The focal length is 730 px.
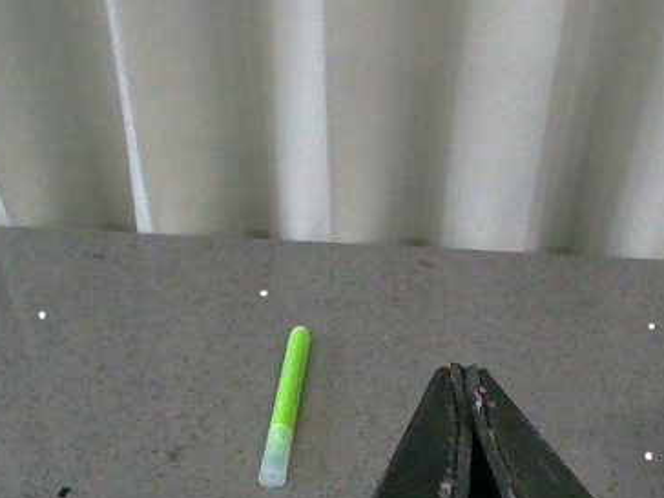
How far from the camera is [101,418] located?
0.482 meters

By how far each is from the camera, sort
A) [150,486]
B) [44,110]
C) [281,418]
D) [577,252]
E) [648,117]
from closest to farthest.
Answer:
[150,486], [281,418], [648,117], [44,110], [577,252]

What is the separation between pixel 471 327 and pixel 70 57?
0.401 meters

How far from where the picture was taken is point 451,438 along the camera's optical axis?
80mm

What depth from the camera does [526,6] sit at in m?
0.523

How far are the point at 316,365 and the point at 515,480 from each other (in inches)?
17.81

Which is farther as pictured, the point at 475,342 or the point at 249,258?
the point at 249,258

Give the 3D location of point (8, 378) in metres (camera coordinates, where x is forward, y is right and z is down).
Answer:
(0.516, -0.222, 0.089)

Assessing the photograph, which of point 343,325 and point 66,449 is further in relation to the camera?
point 343,325

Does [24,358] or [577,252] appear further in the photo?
[577,252]

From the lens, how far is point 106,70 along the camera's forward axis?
0.619 metres

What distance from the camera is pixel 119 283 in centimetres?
60.8

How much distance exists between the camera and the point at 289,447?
450mm

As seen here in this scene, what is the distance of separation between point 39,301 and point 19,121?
15.9 cm

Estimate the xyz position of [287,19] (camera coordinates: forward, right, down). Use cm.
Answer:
(56.3, -3.4, -17.7)

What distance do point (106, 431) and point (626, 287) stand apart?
42.2 centimetres

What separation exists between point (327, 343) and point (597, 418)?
0.197m

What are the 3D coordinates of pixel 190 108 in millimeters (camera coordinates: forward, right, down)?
(619, -117, -118)

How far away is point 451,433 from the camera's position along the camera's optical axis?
0.081 metres

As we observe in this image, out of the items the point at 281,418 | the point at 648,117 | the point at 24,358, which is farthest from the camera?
the point at 648,117

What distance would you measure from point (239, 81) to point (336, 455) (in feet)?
1.065

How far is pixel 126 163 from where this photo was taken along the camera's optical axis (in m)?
0.678

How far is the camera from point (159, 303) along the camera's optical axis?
586 millimetres
